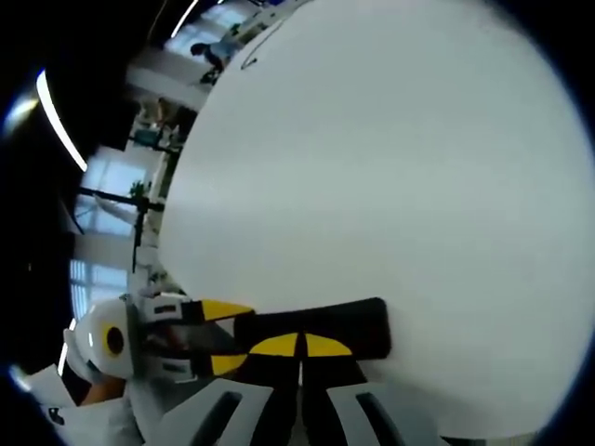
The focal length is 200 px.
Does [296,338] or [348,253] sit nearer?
[296,338]

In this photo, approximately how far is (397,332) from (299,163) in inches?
6.56

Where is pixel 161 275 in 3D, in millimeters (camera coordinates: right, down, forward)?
(-2229, 617, 2579)

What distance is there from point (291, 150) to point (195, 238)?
0.25 meters

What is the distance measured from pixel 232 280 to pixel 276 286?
78 mm

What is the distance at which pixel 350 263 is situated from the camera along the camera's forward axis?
13.3 cm

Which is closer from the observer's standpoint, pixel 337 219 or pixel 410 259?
pixel 410 259

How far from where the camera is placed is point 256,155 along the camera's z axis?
0.797ft

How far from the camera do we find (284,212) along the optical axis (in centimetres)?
18.6

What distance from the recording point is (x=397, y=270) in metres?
0.11

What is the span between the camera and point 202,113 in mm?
639

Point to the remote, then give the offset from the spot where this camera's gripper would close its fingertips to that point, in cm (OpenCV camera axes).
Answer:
(357, 325), offset (2.6, 0.1, -1.6)

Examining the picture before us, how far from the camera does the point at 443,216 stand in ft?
0.31

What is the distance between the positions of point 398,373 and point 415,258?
0.08 m

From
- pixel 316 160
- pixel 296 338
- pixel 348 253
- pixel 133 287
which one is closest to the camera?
pixel 296 338

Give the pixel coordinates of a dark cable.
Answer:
(250, 61)

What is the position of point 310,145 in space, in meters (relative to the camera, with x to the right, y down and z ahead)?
(0.011, -0.091, 0.179)

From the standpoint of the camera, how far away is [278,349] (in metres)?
0.08

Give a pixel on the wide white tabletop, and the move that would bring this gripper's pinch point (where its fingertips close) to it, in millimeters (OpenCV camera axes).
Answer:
(390, 167), offset (54, -105, -5)

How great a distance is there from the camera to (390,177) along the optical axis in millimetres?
122
